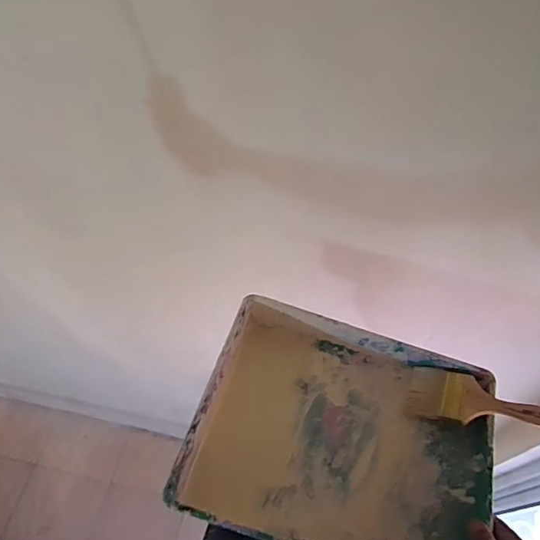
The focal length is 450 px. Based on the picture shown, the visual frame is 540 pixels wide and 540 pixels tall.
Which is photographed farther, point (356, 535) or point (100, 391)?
point (100, 391)

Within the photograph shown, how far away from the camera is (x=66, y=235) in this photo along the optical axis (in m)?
1.124

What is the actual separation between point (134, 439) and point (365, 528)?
1.879 m

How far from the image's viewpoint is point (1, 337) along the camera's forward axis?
196.3 cm

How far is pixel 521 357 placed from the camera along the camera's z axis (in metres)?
0.814

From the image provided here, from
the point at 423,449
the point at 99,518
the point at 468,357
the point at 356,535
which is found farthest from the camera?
the point at 99,518

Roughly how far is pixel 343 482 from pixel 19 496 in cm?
201.6

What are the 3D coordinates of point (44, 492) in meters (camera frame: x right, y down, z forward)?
(-0.999, 0.993, 2.022)

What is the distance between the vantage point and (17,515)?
1.959m

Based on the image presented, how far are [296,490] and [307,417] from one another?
8.6 centimetres

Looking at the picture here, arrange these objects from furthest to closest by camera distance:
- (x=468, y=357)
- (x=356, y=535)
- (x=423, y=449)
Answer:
(x=468, y=357), (x=423, y=449), (x=356, y=535)

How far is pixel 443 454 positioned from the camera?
54.9 cm

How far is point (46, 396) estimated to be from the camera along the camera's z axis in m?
2.160

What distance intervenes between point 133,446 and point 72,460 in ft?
0.896

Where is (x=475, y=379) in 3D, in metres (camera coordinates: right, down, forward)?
(0.278, 0.148, 0.594)

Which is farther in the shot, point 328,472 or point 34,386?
point 34,386

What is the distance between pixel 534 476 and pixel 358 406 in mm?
790

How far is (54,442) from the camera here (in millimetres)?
2119

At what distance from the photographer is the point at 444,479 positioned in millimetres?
535

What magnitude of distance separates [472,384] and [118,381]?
1864 millimetres

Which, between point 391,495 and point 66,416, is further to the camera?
point 66,416

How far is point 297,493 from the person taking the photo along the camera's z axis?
52.2 cm

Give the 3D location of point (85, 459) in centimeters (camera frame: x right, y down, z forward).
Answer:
(-85.2, 88.0, 210.9)
